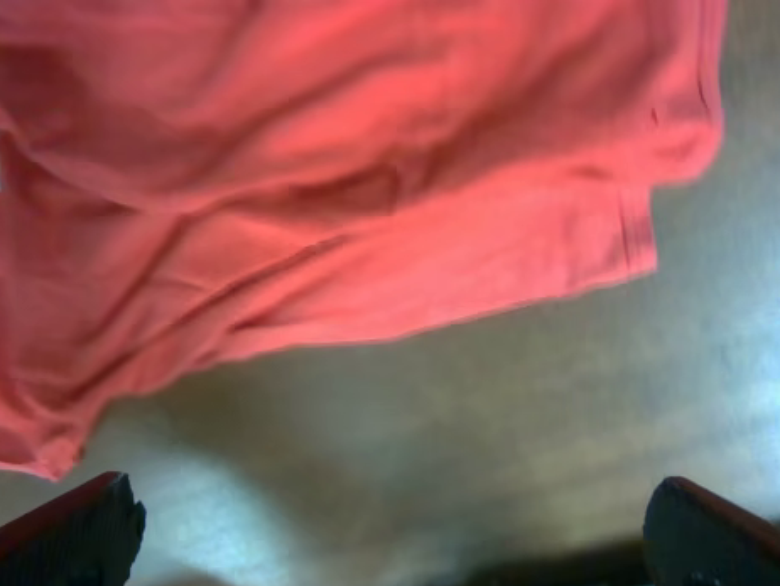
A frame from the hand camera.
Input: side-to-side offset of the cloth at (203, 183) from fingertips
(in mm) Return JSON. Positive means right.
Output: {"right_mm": -123}
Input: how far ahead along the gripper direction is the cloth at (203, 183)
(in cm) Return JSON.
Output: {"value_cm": 28.0}
